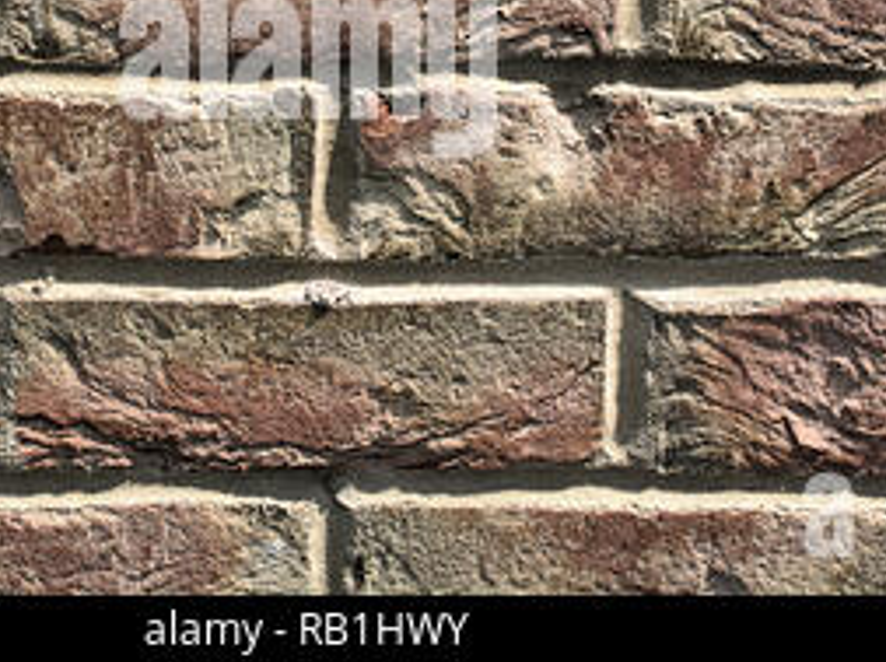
Operator: Report the point-to-point distance between the brick @ (x=306, y=383) and the red brick @ (x=660, y=173).
Robot: About 14.7 cm, straight-line.
Operator: Where along the depth axis is the red brick @ (x=660, y=173), counting from the camera?
Robot: 86.3 cm, roughly.
Operator: Calculate the distance from the spot at pixel (x=667, y=492) to the spot at pixel (x=243, y=425).
Robot: About 15.6 cm.
Operator: From where this photo was taken, how far away is the brick @ (x=306, y=383)?
Robot: Roughly 86.9 cm.
Operator: So how far away from us is the spot at pixel (x=243, y=425) in this picture?
Robot: About 87.1 cm.
Operator: how far away is the spot at pixel (x=646, y=71) from the camera in this shot
Robot: 86.3 cm or so.
Operator: please estimate depth for the spot at pixel (x=677, y=253)
Robot: Looks like 86.9 cm.
